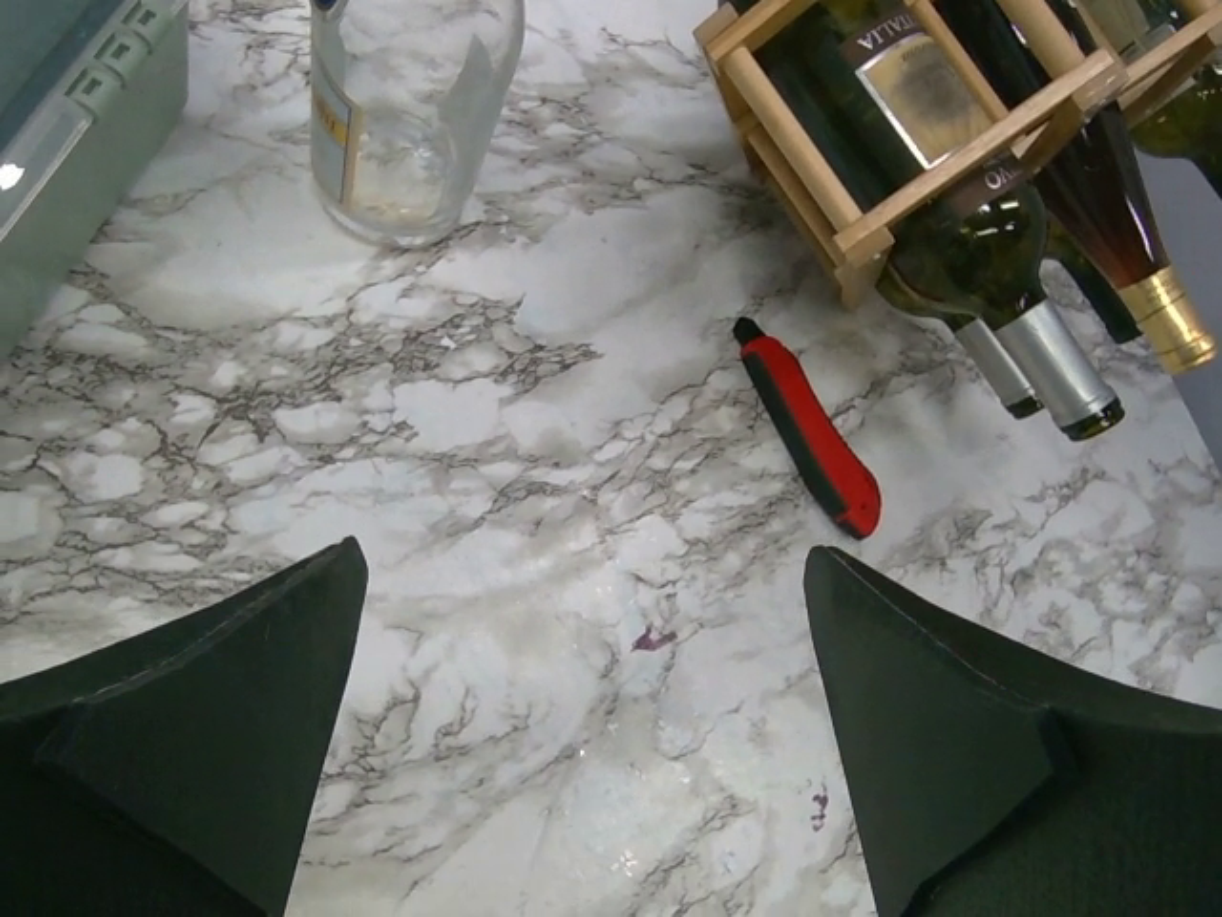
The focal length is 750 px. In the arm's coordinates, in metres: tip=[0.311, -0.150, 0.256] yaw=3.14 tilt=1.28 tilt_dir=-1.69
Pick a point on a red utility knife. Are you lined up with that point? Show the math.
Red utility knife: pixel (833, 472)
Where the gripper would land if lowered straight down: (417, 682)
Error right in the picture ≈ 0.237 m
Error up in the picture ≈ 0.132 m
Picture right, in the arm's axes = (cos(yaw), sin(yaw)) = (cos(3.14), sin(3.14)) = (-1.000, 0.002)
Picture up, in the arm's axes = (-sin(yaw), cos(yaw)) = (-0.002, -1.000)
Move = error right * picture right + error up * picture up = 0.237 * (-1.000, 0.002) + 0.132 * (-0.002, -1.000) = (-0.237, -0.132) m
New position = tip + move = (0.311, -0.150) + (-0.237, -0.132) = (0.074, -0.282) m
Distance to move = sqrt((-0.237)^2 + (-0.132)^2) = 0.271 m
Lined up (within 0.02 m)? 0.271 >= 0.02, so no
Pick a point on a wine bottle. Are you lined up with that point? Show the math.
Wine bottle: pixel (1093, 186)
Where the gripper would land if lowered straight down: (417, 682)
Error right in the picture ≈ 0.340 m
Error up in the picture ≈ 0.279 m
Picture right, in the arm's axes = (cos(yaw), sin(yaw)) = (cos(3.14), sin(3.14)) = (-1.000, 0.002)
Picture up, in the arm's axes = (-sin(yaw), cos(yaw)) = (-0.002, -1.000)
Move = error right * picture right + error up * picture up = 0.340 * (-1.000, 0.002) + 0.279 * (-0.002, -1.000) = (-0.341, -0.278) m
New position = tip + move = (0.311, -0.150) + (-0.341, -0.278) = (-0.030, -0.428) m
Distance to move = sqrt((-0.341)^2 + (-0.278)^2) = 0.440 m
Lined up (within 0.02 m)? 0.440 >= 0.02, so no
